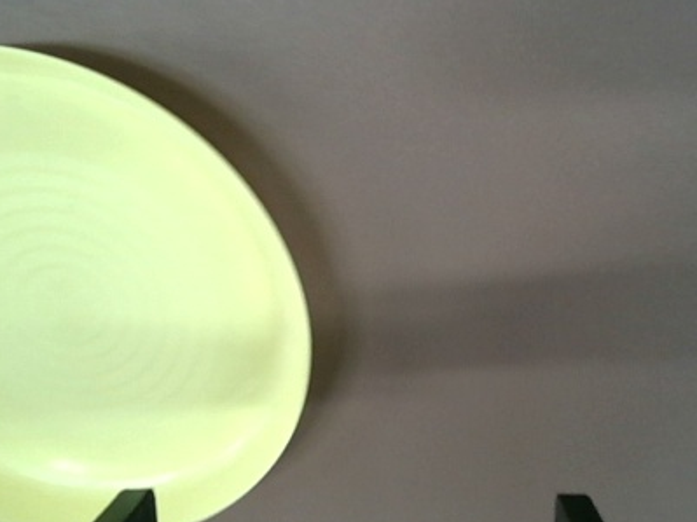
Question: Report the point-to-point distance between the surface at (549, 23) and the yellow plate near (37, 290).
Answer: 19.3 cm

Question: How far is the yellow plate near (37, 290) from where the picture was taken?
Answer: 24.7 cm

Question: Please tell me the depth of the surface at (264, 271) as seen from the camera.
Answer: 23.0 cm

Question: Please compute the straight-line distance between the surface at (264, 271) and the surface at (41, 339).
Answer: 9.0 cm

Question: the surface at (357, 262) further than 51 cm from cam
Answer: no

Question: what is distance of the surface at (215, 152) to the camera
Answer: 20.9 cm

